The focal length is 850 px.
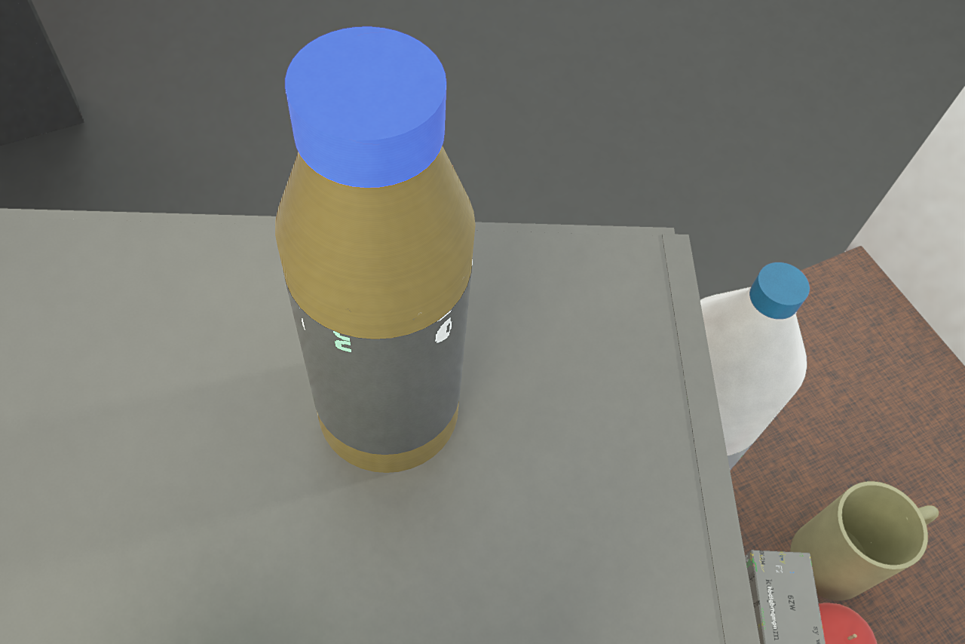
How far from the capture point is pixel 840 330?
0.855 m

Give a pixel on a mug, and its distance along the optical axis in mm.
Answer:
(871, 532), 716 mm

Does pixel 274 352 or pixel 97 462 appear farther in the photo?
pixel 274 352

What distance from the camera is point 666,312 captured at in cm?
30.6

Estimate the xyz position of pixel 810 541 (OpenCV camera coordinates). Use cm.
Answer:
(26.8, 17.9, 69.5)

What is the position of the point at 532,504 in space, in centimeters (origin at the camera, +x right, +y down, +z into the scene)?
(1.6, 5.7, 26.6)

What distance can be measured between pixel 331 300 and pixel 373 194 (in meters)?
0.030

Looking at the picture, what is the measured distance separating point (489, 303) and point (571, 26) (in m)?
1.820

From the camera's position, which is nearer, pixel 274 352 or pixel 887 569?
pixel 274 352

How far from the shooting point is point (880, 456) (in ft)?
2.577

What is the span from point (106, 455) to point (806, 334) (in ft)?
2.406

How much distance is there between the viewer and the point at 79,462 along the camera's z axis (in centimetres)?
26.3

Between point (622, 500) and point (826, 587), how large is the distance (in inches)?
20.29

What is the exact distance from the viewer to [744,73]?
76.14 inches

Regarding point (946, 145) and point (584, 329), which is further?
point (946, 145)

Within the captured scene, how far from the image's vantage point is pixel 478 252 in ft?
1.033

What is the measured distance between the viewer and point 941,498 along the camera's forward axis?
2.518ft

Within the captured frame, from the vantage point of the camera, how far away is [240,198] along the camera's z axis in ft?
5.432
